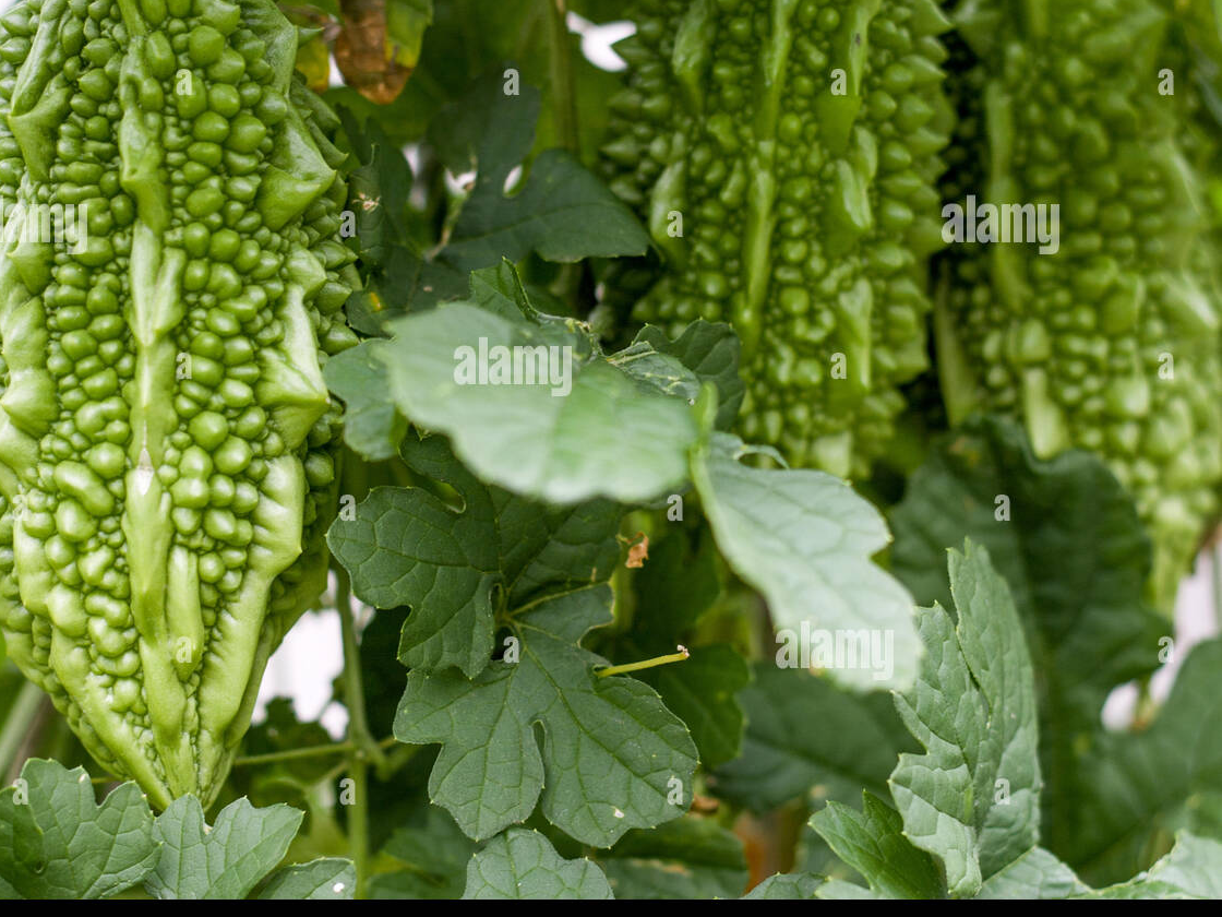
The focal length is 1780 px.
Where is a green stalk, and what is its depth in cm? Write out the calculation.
Pixel: (356, 737)
Edge pixels: (342, 567), (364, 893)
Apparent size = √((364 − 342)² + (893 − 567)²) = 327 px
Physical size ≈ 8.5 cm
Distance = focal length × physical size / apparent size = 1780 × 8.5 / 327 = 46.3 cm
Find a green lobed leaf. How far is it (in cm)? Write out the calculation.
Pixel: (971, 733)
Edge pixels: (968, 895), (974, 546)
Apparent size = √((974 − 968)² + (895 − 546)²) = 349 px
Physical size ≈ 8.2 cm
Distance = focal length × physical size / apparent size = 1780 × 8.2 / 349 = 41.8 cm
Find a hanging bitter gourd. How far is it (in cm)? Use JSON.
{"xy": [787, 157], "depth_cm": 46.7}
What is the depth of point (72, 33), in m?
0.41
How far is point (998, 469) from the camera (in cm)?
51.4
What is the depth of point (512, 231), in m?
0.47
